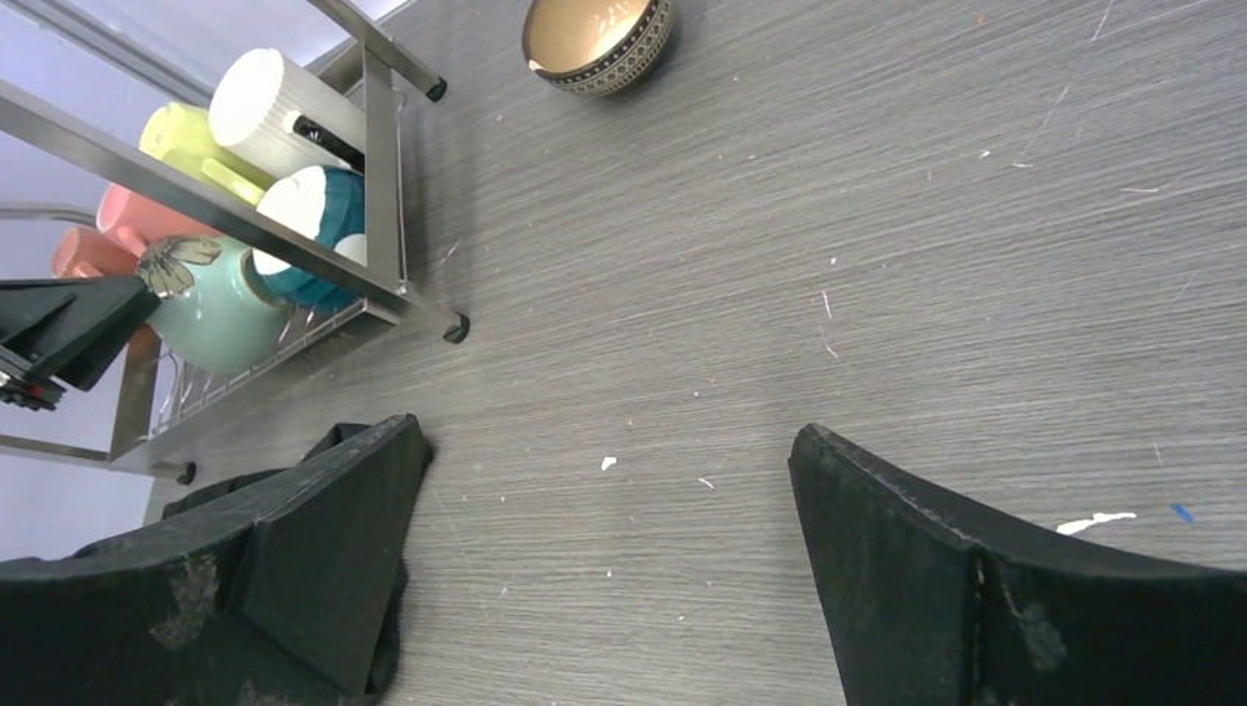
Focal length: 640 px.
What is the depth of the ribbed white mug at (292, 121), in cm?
49.4
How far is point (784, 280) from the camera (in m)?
0.351
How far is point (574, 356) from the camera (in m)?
0.415
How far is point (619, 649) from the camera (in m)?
0.341
